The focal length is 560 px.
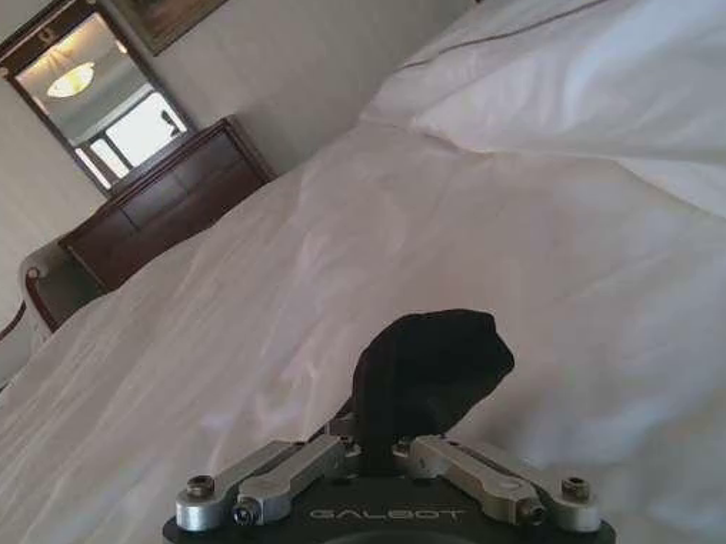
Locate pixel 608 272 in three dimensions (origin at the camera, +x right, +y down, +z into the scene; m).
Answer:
(0.135, 0.000, 0.314)

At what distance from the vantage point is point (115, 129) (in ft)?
10.895

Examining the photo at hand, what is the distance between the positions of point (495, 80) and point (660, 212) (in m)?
0.298

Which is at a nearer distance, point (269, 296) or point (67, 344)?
point (269, 296)

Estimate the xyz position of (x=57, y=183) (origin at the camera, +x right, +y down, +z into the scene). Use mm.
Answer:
(-1879, -545, 3384)

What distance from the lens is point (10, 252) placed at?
346.4 cm

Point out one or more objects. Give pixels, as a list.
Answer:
- black fabric (426,369)

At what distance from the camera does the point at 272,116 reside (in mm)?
3446

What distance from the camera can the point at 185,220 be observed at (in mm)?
3069

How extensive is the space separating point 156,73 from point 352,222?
3.078 m

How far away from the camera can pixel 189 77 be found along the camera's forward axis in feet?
10.888

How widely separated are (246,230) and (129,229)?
88.16 inches

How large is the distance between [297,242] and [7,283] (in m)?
3.551

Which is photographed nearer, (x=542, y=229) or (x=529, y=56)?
(x=542, y=229)

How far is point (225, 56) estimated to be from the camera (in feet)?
10.864

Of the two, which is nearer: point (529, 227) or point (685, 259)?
point (685, 259)

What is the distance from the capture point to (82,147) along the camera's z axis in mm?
3317

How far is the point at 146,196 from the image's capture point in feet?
9.873
